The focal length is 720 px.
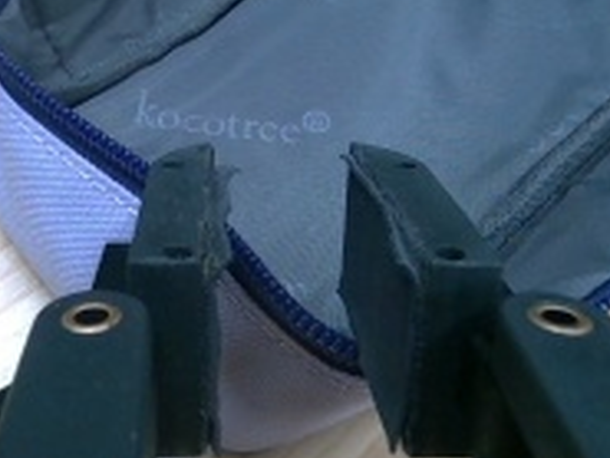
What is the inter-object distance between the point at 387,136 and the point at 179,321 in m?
0.11

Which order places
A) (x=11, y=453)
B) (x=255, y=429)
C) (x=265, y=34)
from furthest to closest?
(x=265, y=34) → (x=255, y=429) → (x=11, y=453)

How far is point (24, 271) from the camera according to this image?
144 mm

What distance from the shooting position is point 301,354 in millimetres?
98

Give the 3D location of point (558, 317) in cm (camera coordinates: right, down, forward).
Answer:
(2.5, 0.9, 7.6)

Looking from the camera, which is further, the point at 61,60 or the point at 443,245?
the point at 61,60

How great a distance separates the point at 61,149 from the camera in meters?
0.10

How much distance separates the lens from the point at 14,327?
138mm

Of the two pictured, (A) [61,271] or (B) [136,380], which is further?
(A) [61,271]

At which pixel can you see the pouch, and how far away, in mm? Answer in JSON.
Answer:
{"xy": [436, 51], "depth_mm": 194}

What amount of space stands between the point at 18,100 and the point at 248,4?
10.6 cm

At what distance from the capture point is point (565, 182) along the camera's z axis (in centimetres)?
17.4

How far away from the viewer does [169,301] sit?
7.6 centimetres

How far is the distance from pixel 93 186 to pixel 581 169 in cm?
12.2

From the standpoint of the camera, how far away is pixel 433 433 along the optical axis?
8.3cm

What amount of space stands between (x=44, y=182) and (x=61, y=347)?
0.05 m

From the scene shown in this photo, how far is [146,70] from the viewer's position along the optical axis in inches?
7.27

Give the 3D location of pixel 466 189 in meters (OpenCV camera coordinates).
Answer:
(0.036, -0.009, 0.171)
